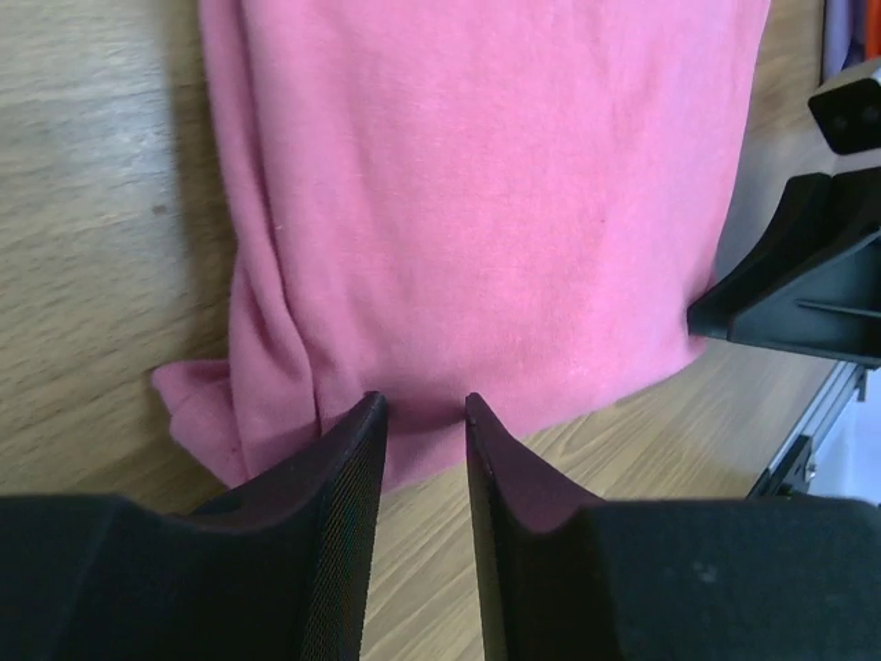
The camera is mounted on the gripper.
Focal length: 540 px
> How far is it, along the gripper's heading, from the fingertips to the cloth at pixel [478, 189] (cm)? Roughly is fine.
Roughly 6 centimeters.
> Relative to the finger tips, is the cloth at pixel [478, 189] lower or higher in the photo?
Higher.
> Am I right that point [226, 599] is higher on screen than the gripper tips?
No.
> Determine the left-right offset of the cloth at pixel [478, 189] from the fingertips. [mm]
17 millimeters right.
